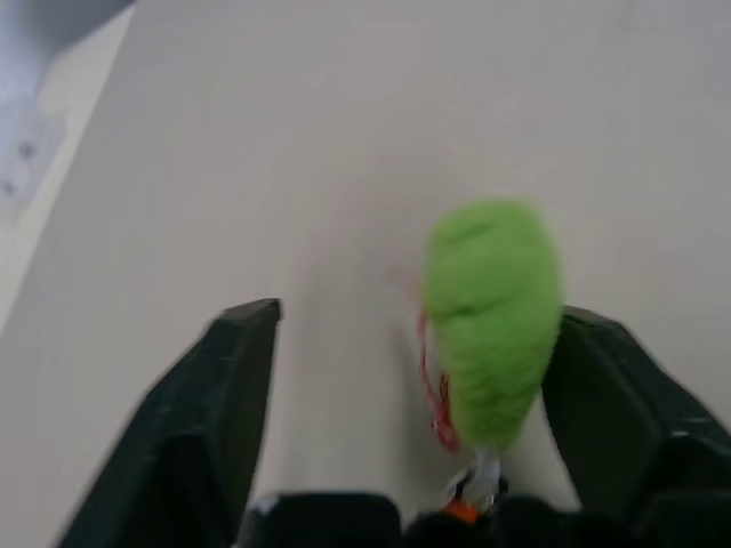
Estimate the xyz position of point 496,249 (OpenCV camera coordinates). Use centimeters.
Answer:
(2.3, -0.5, 7.8)

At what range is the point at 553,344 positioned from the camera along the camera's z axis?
78 millimetres

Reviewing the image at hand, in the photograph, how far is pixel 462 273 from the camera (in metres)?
0.08

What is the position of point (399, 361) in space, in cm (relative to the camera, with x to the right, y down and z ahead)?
(1.1, 2.5, 13.7)

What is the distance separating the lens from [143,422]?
0.210ft

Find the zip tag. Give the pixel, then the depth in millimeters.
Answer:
(493, 320), 75 millimeters

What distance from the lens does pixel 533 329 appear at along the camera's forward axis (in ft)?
0.24

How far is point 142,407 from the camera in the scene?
0.07m

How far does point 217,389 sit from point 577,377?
0.06 metres

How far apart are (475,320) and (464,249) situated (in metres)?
0.01

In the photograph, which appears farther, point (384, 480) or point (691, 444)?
point (384, 480)

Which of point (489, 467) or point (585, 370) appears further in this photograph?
point (489, 467)

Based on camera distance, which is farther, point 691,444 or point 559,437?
point 559,437

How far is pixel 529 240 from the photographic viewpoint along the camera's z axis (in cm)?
8.2

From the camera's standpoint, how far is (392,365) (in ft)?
0.45

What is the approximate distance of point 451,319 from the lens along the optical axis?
7.7 centimetres

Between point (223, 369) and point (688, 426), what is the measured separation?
0.221 ft
